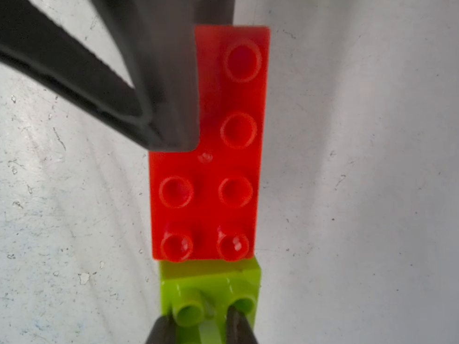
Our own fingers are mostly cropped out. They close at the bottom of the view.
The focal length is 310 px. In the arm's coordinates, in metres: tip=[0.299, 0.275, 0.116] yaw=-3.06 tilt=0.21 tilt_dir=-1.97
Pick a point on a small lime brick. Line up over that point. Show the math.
Small lime brick: pixel (206, 285)
Where the gripper would land: (201, 331)
Error right in the image ≈ 0.001 m
Error up in the image ≈ 0.013 m
Image right, in the arm's axes = (cos(yaw), sin(yaw)) = (cos(-3.06), sin(-3.06)) = (-0.997, -0.082)
Image up, in the arm's axes = (-sin(yaw), cos(yaw)) = (0.082, -0.997)
Move = error right · image right + error up · image up = 0.001 · (-0.997, -0.082) + 0.013 · (0.082, -0.997) = (0.000, -0.013) m
Target = tip + move = (0.299, 0.275) + (0.000, -0.013) = (0.299, 0.262) m
Distance to move = √(0.000² + (-0.013)²) = 0.013 m
Lined up before moving (within 0.02 m)? 0.013 < 0.02, so yes
